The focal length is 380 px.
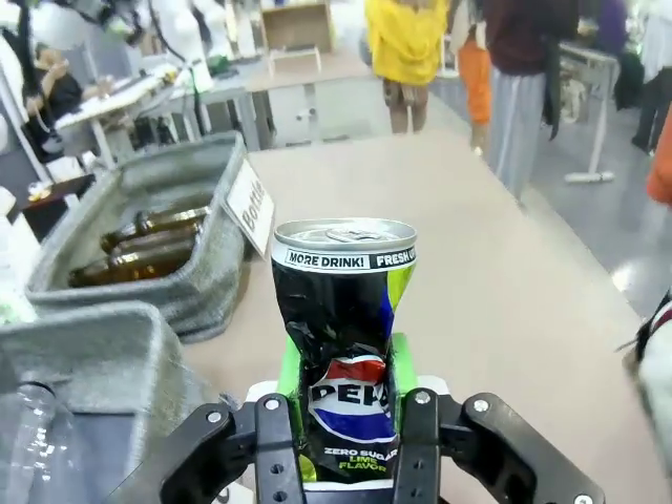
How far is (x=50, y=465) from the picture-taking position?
0.727ft

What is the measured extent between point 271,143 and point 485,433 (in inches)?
80.78

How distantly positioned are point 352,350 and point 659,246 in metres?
2.120

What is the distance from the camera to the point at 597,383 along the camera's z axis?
0.808ft

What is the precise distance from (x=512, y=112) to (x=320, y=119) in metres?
0.966

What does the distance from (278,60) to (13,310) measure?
1659mm

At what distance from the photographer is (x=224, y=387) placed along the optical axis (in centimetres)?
29.3

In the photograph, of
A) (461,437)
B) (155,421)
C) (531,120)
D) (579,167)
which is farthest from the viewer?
(579,167)

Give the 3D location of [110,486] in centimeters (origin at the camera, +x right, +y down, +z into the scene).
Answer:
(-17.1, 17.1, 21.6)

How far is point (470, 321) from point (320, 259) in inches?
9.81

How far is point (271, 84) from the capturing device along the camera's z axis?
63.98 inches

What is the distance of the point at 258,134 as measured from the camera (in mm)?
1951

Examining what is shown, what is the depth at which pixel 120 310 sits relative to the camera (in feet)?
0.701

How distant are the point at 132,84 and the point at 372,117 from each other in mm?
1489

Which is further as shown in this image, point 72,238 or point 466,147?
point 466,147

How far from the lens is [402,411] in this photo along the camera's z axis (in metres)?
0.098

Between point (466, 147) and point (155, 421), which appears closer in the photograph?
point (155, 421)

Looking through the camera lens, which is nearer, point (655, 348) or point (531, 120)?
point (655, 348)

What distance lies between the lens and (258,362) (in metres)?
0.311

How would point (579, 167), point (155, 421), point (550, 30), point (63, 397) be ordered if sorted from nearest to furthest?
point (155, 421) → point (63, 397) → point (550, 30) → point (579, 167)

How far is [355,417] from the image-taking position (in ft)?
0.376

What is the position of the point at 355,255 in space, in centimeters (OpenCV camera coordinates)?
(0.5, -0.1, 10.6)

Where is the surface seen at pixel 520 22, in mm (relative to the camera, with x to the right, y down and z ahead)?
(676, -877, 1096)
